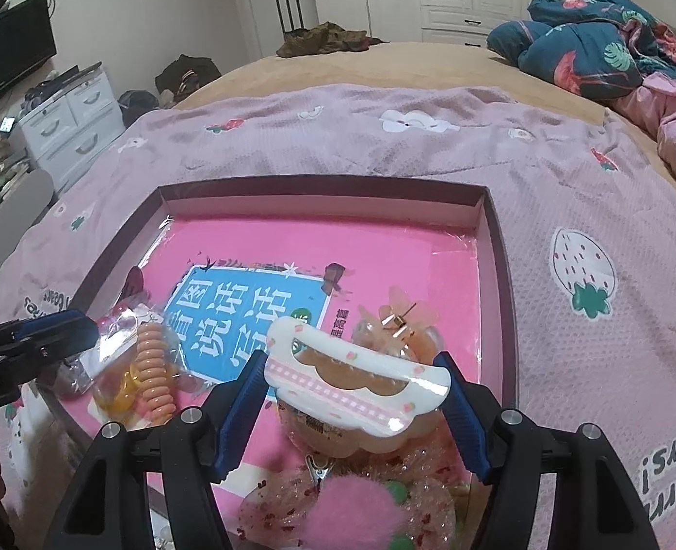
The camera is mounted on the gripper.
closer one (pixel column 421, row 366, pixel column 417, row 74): Pixel column 421, row 366.
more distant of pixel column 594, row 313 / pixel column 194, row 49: Pixel column 194, row 49.
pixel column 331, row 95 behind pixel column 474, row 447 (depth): 35.0 centimetres.
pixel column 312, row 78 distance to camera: 62.1 centimetres.
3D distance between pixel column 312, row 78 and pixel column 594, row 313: 74.0 centimetres.
